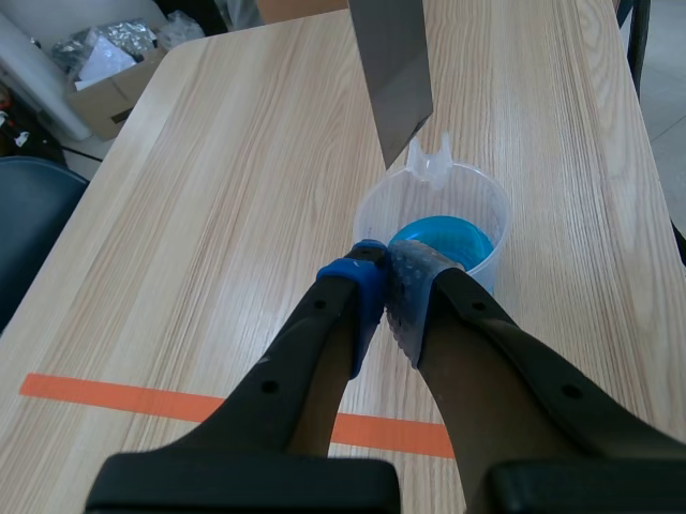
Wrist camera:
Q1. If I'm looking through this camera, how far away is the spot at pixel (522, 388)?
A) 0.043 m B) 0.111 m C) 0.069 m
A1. C)

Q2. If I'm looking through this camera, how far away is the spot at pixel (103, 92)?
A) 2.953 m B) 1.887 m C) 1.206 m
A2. B)

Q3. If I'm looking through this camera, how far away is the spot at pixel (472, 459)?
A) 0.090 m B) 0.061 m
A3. A)

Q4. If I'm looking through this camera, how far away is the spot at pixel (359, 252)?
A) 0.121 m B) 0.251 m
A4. A)

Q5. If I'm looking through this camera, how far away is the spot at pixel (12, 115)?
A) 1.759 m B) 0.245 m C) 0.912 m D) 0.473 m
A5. A)

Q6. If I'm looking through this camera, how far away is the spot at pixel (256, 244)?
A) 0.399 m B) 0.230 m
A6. A)

